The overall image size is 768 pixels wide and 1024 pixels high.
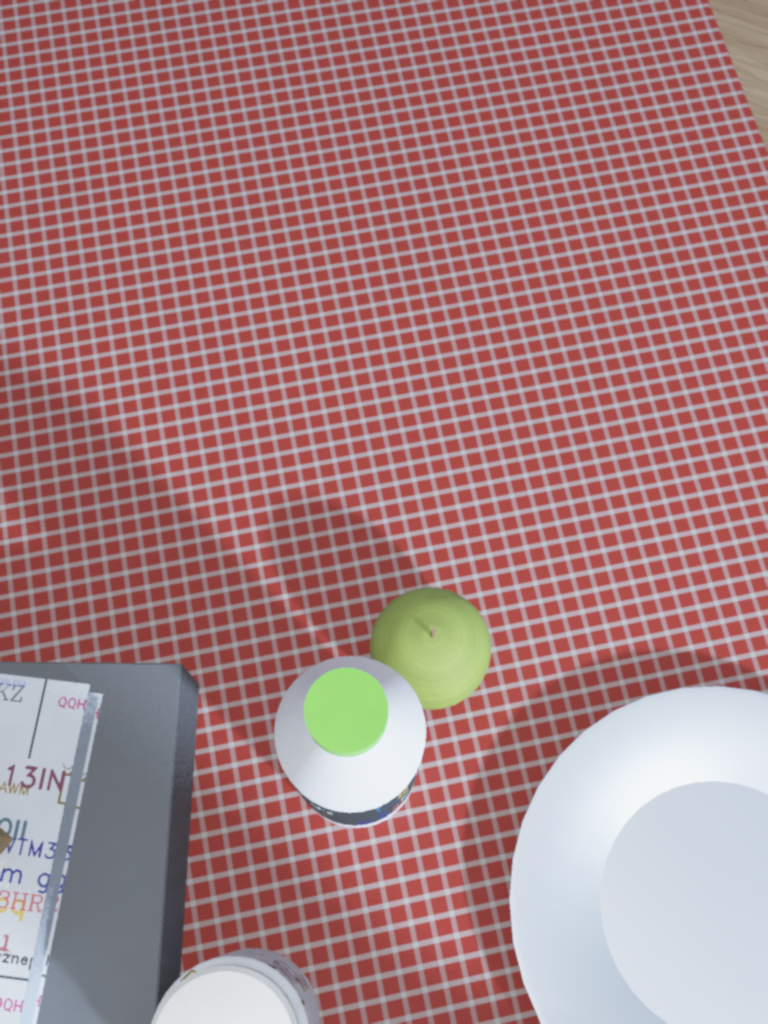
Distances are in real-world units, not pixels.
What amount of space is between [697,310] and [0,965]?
1.605ft

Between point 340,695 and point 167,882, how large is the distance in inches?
6.15

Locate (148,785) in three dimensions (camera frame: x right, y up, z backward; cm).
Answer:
(-10.5, -12.2, -49.3)

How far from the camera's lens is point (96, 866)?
1.579ft

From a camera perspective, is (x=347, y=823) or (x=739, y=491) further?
(x=739, y=491)

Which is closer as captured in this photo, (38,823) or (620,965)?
(38,823)

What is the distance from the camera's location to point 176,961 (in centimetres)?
50.6

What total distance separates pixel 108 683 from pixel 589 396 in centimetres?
30.2

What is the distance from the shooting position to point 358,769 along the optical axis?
0.410 m

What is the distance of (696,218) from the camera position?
657 millimetres

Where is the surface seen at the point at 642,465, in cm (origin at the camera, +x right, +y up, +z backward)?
(14.2, 2.6, -60.4)

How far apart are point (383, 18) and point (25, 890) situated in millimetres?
555

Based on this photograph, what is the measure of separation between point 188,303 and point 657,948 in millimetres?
423

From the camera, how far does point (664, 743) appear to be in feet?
1.781

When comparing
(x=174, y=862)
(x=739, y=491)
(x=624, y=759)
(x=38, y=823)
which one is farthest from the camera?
(x=739, y=491)

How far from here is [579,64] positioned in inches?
27.32

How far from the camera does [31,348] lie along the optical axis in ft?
2.056

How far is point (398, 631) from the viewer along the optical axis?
52.0cm

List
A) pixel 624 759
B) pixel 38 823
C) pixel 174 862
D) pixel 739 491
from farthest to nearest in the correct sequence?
pixel 739 491
pixel 624 759
pixel 174 862
pixel 38 823

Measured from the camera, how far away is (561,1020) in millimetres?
498

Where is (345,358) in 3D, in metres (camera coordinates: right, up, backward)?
(-0.022, 0.087, -0.625)

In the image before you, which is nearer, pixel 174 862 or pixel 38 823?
pixel 38 823

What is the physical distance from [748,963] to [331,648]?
24.9 centimetres
